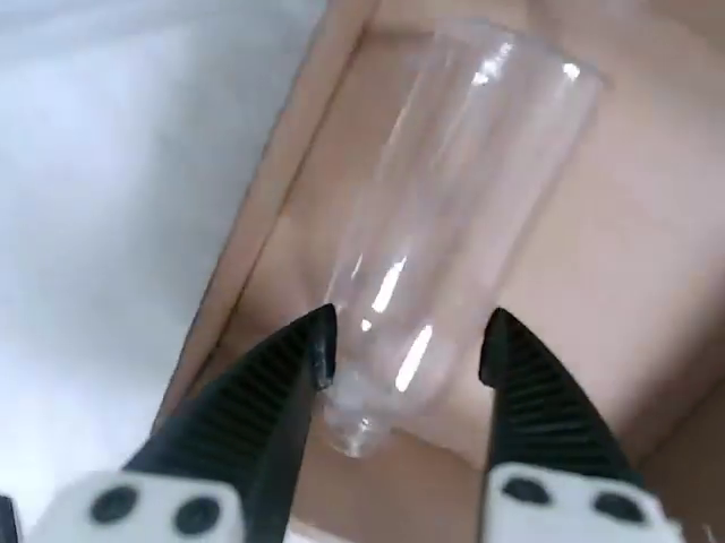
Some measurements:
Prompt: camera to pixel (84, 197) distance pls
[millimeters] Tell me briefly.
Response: The distance between the lens and pixel (84, 197) is 158 mm.

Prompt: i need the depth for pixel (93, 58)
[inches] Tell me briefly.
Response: From the lens, pixel (93, 58) is about 5.7 in away.

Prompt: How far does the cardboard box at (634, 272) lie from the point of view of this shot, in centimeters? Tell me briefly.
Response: The cardboard box at (634, 272) is at a depth of 16.6 cm.

